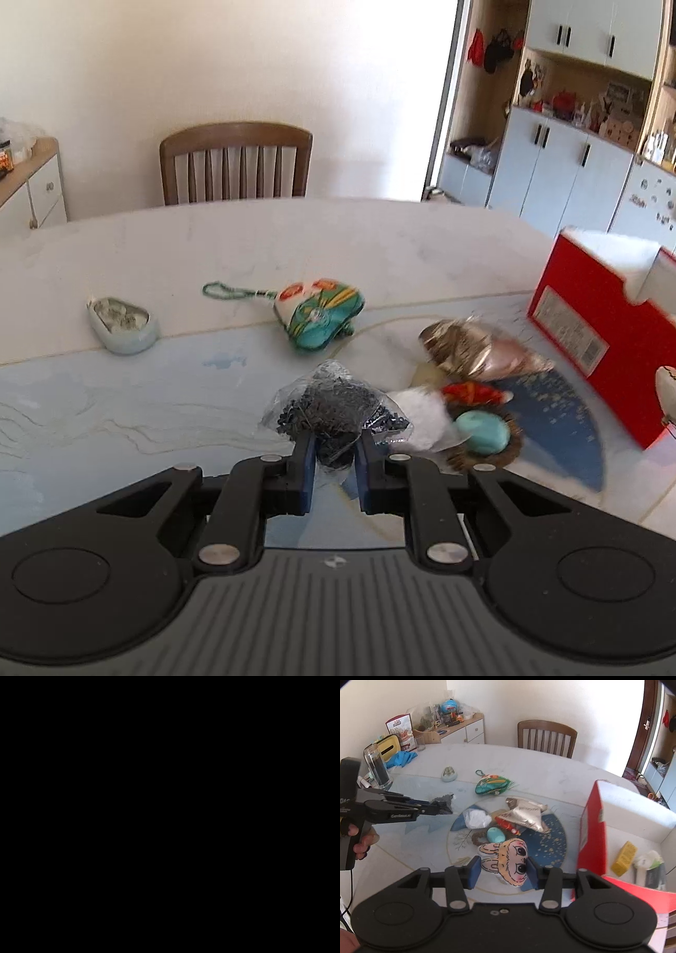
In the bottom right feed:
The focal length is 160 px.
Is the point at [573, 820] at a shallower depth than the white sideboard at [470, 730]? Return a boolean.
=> true
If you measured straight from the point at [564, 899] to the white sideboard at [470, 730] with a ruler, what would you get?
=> about 1200 millimeters
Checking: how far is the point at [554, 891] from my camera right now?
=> about 67 millimeters
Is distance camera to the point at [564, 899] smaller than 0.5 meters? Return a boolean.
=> true
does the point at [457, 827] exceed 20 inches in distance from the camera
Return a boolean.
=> false
